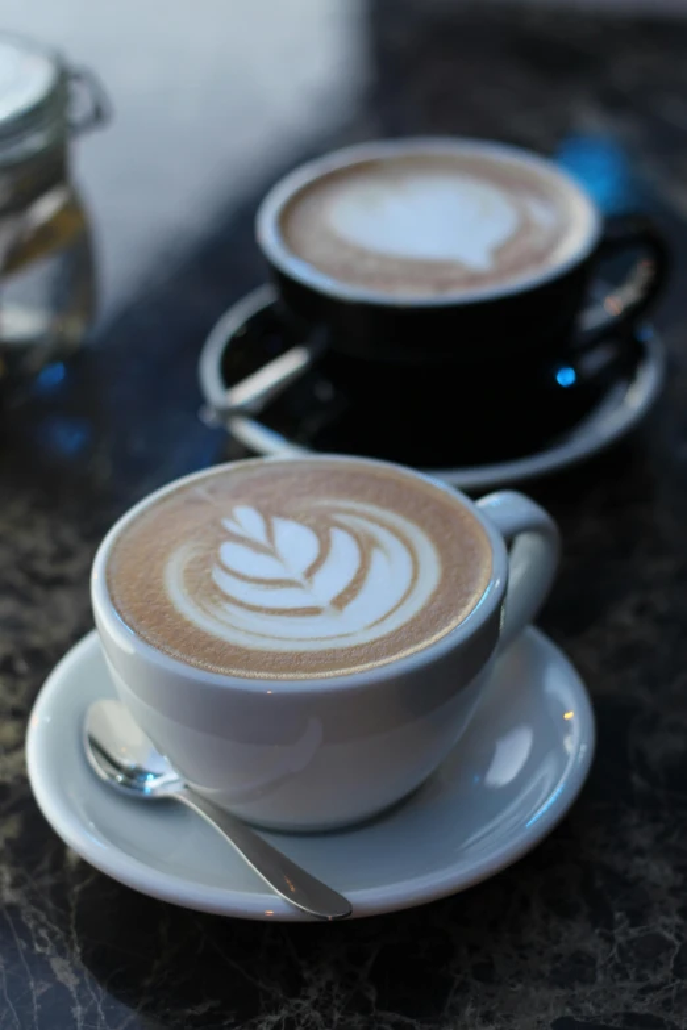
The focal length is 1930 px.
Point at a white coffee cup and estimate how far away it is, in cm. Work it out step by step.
Location: (333, 714)
Edge pixels: (163, 750), (550, 584)
Size in the image = √((550 − 163)² + (750 − 584)²) = 421 px
Real size ≈ 10.5 cm
Distance from the camera = focal length × real size ÷ size in the image = 1930 × 10.5 ÷ 421 = 48.1 cm
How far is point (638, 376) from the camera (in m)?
0.685
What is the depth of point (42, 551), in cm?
63.4
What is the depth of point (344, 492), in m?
0.534
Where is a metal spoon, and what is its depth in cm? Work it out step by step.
Location: (162, 780)
Edge pixels: (86, 720), (344, 917)
Size in the image = √((344 − 86)² + (917 − 720)²) = 325 px
Real size ≈ 8.6 cm
Distance from the camera = focal length × real size ÷ size in the image = 1930 × 8.6 ÷ 325 = 51.1 cm
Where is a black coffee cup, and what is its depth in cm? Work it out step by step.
Location: (486, 304)
Edge pixels: (269, 261), (663, 276)
Size in the image = √((663 − 269)² + (276 − 261)²) = 394 px
Real size ≈ 13.2 cm
Distance from the camera = focal length × real size ÷ size in the image = 1930 × 13.2 ÷ 394 = 64.7 cm
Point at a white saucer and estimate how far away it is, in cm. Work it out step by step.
Location: (354, 862)
Edge pixels: (50, 822), (583, 779)
Size in the image = √((583 − 50)² + (822 − 779)²) = 535 px
Real size ≈ 13.9 cm
Distance from the camera = focal length × real size ÷ size in the image = 1930 × 13.9 ÷ 535 = 50.1 cm
